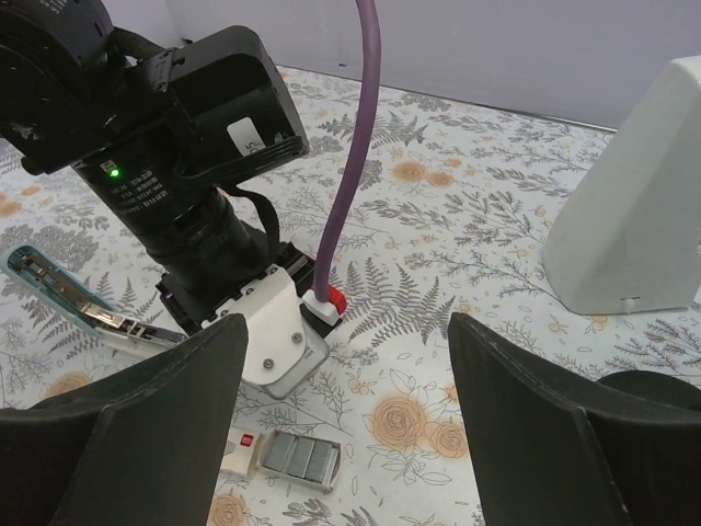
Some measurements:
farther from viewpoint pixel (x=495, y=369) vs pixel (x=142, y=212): pixel (x=142, y=212)
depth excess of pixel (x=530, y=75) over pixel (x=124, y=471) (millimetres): 519
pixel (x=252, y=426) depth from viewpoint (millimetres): 342
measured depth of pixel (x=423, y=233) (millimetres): 463
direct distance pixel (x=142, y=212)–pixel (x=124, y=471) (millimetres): 186
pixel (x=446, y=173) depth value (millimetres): 526
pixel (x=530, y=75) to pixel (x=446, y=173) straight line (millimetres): 210
